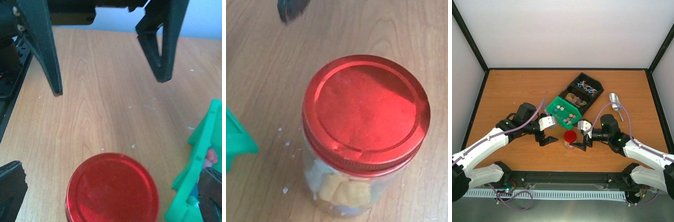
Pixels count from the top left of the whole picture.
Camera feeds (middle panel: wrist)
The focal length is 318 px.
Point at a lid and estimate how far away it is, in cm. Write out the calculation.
Position in the image: (365, 114)
Edges: (307, 86), (420, 143)
Size in the image = √((420 - 307)² + (143 - 86)²) = 127 px
Real size ≈ 5.9 cm
Distance = focal length × real size / size in the image = 318 × 5.9 / 127 = 14.8 cm
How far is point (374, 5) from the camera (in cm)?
34.8
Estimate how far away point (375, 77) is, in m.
0.157
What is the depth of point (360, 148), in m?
0.141
